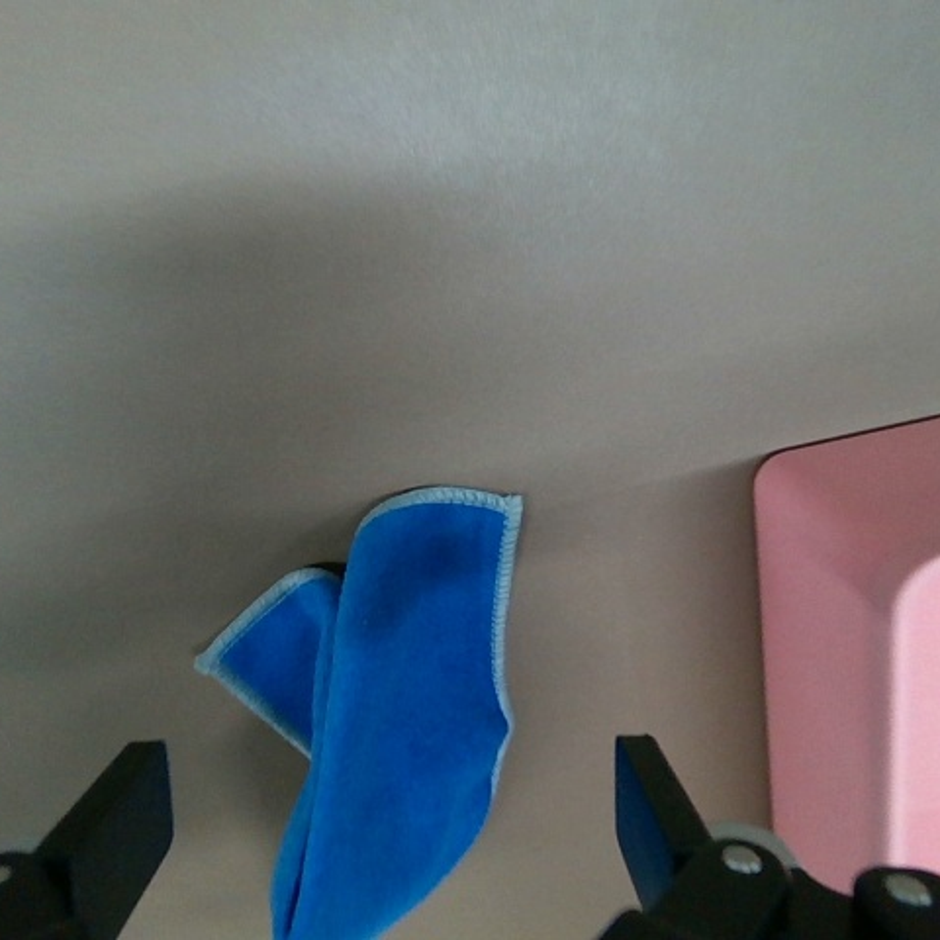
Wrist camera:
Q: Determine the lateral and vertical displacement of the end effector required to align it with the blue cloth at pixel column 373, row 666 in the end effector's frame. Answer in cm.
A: The sideways and vertical offset from the gripper's axis to the blue cloth at pixel column 373, row 666 is 1.4 cm left and 2.2 cm down.
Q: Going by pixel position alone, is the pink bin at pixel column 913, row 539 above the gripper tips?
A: Yes.
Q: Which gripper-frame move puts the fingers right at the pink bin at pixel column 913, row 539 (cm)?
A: Relative to the gripper's fingertips, the pink bin is positioned 13.9 cm right, 3.6 cm up and 4.5 cm forward.
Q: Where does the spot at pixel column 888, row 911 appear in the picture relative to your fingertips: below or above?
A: The spot at pixel column 888, row 911 appears below the fingertips in the picture.
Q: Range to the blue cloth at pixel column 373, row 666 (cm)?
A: From where the picture was taken, the blue cloth is about 27.1 cm away.
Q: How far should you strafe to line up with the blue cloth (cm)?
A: To be in line with the blue cloth, the fingertips should slide 1.4 cm left.
